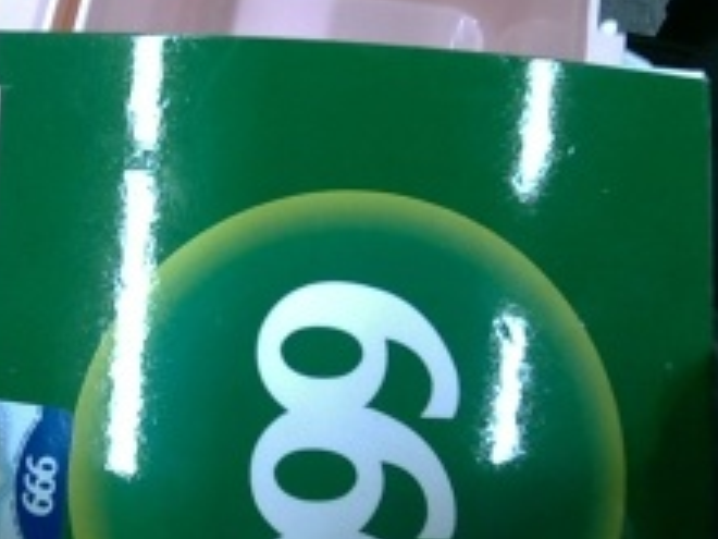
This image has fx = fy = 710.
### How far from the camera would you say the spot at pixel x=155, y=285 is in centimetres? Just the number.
7.1

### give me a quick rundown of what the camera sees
A glossy green box or package fills most of the view, with a large yellow-edged circle and white digits turned sideways, reading 66 before the frame cuts off. Bright light streaks reflect off it, and a smaller blue and white label with 666 sits at the lower left. Behind the top edge there's a pale pink, tray-like object and something dark at the right.

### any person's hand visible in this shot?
No, there's no hand in view.

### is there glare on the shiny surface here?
Yes, several bright streaks.

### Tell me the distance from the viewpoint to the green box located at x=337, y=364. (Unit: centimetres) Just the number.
7.3

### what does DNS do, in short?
Turns domain names into IP addresses.

